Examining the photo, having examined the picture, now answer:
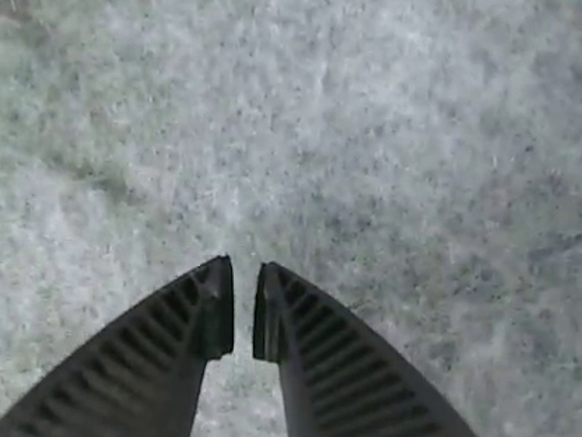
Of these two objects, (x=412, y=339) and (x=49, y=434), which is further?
(x=412, y=339)

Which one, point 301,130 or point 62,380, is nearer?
point 62,380

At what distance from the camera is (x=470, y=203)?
148mm

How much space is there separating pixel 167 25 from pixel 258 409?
93mm

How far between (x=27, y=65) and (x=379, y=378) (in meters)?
0.111

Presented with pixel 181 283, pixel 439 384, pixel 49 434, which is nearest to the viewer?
pixel 49 434

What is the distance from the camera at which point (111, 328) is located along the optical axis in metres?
0.104

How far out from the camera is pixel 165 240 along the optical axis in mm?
149

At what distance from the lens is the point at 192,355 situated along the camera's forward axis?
0.352 feet

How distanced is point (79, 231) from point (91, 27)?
1.93 inches

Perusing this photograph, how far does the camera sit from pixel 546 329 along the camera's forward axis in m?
0.148

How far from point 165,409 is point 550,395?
0.096 metres

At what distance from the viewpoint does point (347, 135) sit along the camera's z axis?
0.149 metres

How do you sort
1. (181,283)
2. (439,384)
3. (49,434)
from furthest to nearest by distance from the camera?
1. (439,384)
2. (181,283)
3. (49,434)

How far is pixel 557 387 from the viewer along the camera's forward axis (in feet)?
0.484

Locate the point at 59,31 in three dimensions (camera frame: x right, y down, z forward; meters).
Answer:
(-0.056, -0.045, 0.149)

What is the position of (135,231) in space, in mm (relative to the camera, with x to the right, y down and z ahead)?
(-37, 3, 149)

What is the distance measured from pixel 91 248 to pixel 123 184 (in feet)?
0.055

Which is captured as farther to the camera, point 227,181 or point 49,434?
point 227,181

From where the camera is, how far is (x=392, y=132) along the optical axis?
0.487 feet

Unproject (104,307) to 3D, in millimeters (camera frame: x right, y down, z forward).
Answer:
(-44, 21, 149)

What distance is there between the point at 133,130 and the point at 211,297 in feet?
0.179

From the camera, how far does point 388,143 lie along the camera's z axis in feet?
0.487
